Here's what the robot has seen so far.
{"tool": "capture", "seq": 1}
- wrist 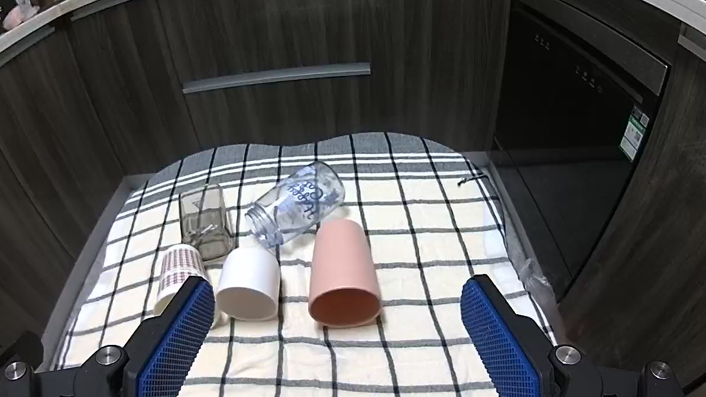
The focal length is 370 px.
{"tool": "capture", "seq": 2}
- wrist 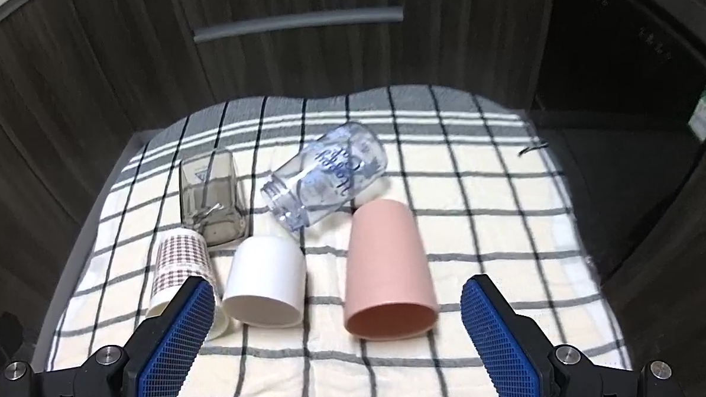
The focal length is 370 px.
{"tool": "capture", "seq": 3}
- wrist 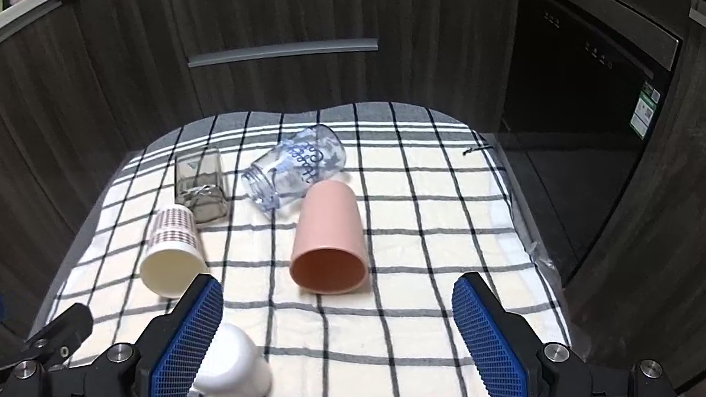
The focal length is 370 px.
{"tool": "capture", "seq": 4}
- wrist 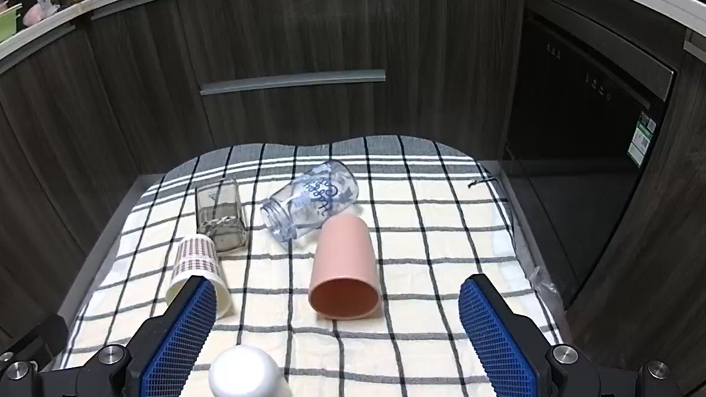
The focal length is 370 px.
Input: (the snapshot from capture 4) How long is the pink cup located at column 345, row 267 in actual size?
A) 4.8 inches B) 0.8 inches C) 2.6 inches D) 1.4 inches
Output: A
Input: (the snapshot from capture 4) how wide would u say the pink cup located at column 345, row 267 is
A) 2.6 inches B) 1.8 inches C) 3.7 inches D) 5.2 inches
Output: A
